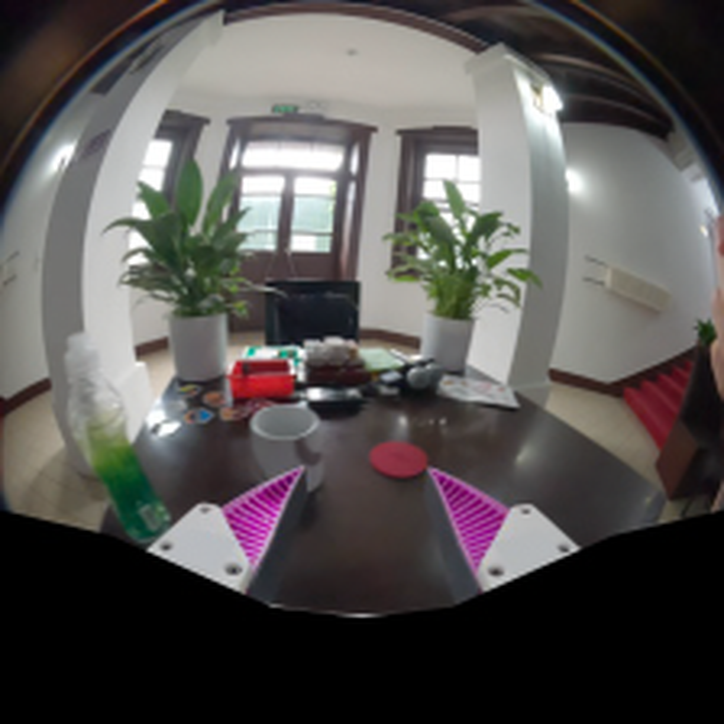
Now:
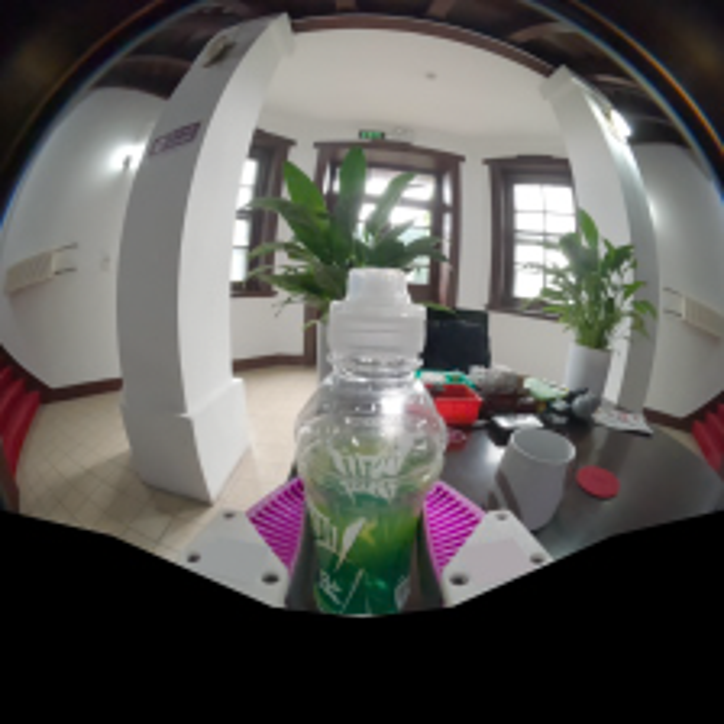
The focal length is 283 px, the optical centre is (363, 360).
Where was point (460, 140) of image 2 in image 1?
[376, 112]
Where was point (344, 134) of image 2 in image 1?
[257, 109]
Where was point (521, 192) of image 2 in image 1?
[434, 161]
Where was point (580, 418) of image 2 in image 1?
[414, 389]
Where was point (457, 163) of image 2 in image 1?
[368, 134]
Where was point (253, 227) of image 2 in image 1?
hidden
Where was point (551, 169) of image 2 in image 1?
[468, 140]
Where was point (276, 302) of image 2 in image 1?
hidden
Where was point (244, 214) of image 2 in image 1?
hidden
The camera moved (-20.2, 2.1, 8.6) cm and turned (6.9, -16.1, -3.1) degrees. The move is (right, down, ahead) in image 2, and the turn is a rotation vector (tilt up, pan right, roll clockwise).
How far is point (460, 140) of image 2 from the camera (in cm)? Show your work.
In image 1: (376, 112)
Lens distortion: too large to triangulate
Estimated depth ≈ 279.3 cm
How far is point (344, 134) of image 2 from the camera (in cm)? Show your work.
In image 1: (257, 109)
Lens distortion: too large to triangulate
Estimated depth ≈ 282.2 cm
